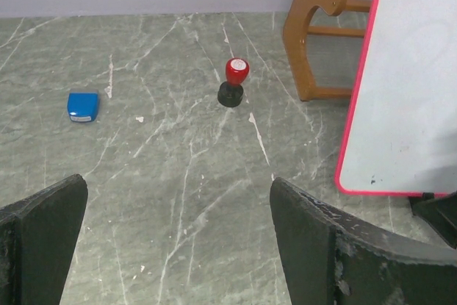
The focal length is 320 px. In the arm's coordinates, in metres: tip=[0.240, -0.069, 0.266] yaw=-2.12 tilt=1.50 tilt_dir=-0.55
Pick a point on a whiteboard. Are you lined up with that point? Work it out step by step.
Whiteboard: at (423, 130)
Going straight down, the gripper lands at: (161, 290)
Gap right in the image ≈ 0.313 m
Gap up in the image ≈ 0.173 m
Image right, in the arm's axes = (cos(yaw), sin(yaw)) = (cos(-2.12), sin(-2.12)) = (-0.522, -0.853)
Image up, in the arm's axes = (-sin(yaw), cos(yaw)) = (0.853, -0.522)
Move = gap right · image right + gap up · image up = 0.313 · (-0.522, -0.853) + 0.173 · (0.853, -0.522) = (-0.016, -0.357) m
Target = tip + move = (0.240, -0.069) + (-0.016, -0.357) = (0.224, -0.426) m
Length of the move = √((-0.016)² + (-0.357)²) = 0.357 m
Lined up (within 0.02 m)? 0.357 ≥ 0.02, so no
